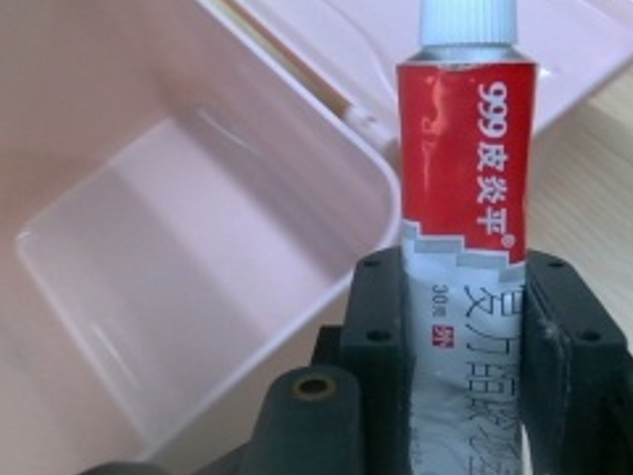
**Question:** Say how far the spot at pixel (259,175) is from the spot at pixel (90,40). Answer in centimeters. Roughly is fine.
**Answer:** 11 cm.

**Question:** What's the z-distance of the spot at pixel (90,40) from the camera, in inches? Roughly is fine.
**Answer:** 12 in.

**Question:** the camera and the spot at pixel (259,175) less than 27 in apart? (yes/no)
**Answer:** Yes.

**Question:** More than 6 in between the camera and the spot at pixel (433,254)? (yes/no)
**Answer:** No.

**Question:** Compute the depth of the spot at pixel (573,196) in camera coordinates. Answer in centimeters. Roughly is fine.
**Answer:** 30 cm.

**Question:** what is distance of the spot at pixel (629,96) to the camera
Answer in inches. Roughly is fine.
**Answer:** 12 in.

